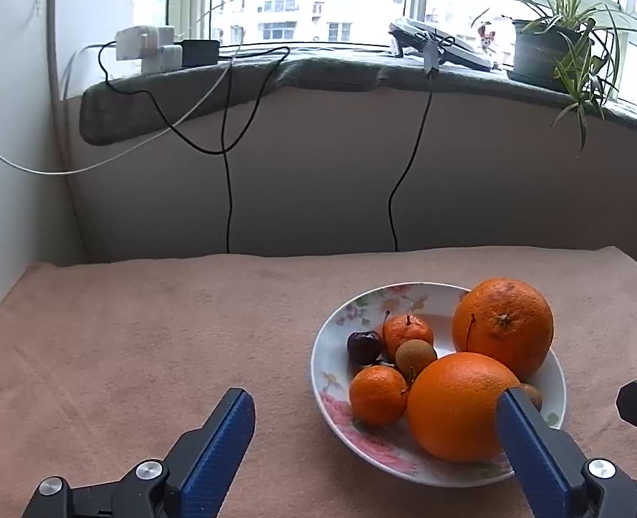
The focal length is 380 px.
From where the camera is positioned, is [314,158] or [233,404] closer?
[233,404]

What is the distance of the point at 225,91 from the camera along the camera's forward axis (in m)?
0.440

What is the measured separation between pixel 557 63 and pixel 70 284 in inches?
26.15

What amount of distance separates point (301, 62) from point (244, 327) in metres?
0.327

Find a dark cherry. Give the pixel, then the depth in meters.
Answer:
[363, 345], 0.252 meters

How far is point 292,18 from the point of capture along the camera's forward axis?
1.068 meters

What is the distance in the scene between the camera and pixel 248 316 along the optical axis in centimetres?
32.6

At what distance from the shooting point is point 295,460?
21.1 centimetres

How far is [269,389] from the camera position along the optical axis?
260mm

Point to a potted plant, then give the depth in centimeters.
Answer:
[561, 43], 40.9 centimeters

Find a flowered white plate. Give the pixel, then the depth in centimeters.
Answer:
[334,412], 21.0 centimeters

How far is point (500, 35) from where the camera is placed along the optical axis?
3.238 feet

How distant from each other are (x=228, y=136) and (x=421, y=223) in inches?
11.84

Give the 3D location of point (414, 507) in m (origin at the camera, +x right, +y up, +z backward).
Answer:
(0.050, -0.141, -0.176)

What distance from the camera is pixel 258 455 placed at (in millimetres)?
215

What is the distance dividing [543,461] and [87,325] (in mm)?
372

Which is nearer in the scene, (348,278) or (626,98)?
(348,278)

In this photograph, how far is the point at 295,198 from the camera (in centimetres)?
51.3

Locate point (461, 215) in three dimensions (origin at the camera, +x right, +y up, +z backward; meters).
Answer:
(0.213, 0.069, -0.541)

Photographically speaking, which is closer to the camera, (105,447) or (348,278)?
(105,447)
